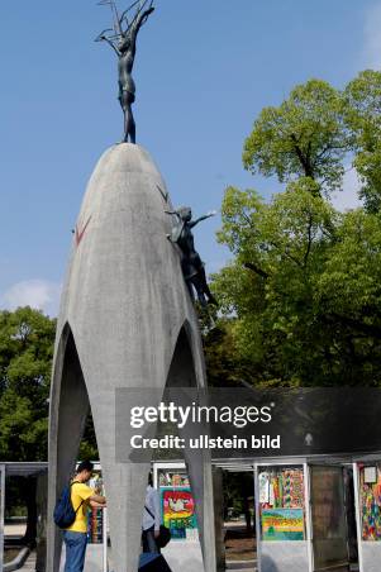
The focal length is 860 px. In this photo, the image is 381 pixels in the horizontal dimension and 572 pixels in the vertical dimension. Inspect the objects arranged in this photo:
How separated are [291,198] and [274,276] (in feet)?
7.47

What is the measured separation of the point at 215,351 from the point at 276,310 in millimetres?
11528

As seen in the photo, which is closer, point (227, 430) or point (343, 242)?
point (343, 242)

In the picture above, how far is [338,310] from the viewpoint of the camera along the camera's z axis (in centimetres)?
2335

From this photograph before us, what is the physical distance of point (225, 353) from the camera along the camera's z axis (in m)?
35.3

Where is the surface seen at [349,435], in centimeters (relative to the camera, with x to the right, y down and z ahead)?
(519, 489, 2792)

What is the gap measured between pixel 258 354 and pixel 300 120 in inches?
285

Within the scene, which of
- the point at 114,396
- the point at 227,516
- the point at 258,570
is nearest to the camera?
the point at 114,396

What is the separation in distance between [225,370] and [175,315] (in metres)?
23.4

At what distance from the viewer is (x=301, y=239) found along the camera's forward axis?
24.6 metres

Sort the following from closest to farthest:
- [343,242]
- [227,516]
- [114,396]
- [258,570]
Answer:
1. [114,396]
2. [258,570]
3. [343,242]
4. [227,516]

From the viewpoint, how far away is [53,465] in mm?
12771

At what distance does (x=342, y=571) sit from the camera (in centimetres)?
1905

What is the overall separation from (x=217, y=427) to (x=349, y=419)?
270 inches

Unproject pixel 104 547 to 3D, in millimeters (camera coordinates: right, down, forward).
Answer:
(-1851, 5622, 18311)

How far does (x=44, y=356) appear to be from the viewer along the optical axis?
3910 cm

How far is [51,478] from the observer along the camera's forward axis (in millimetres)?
12736

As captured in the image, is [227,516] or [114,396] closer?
[114,396]

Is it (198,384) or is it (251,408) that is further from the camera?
(251,408)

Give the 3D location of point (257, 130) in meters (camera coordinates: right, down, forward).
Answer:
(2.08, -4.81, 26.66)

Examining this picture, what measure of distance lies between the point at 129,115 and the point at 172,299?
343 cm

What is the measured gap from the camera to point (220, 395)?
34.0m

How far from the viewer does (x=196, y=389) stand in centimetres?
1271
